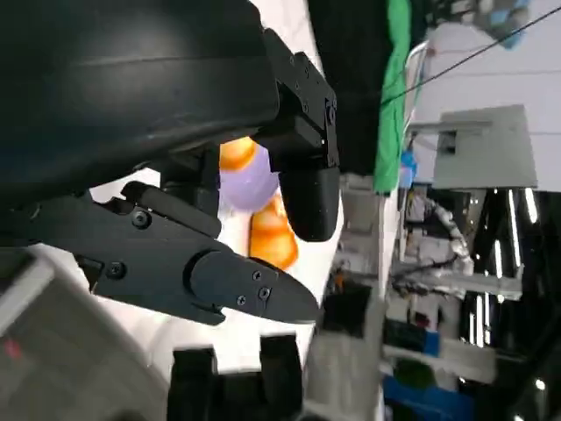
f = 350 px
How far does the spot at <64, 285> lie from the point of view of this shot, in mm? 208 mm, roughly.
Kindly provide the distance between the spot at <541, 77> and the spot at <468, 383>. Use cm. approx 339.8 cm
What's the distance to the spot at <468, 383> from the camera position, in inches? About 149.6 in from the camera.
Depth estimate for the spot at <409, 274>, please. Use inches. It's about 92.9 in away.
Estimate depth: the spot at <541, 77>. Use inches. It's roughly 69.0 in from the lens.
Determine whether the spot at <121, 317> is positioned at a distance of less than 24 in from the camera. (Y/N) Y
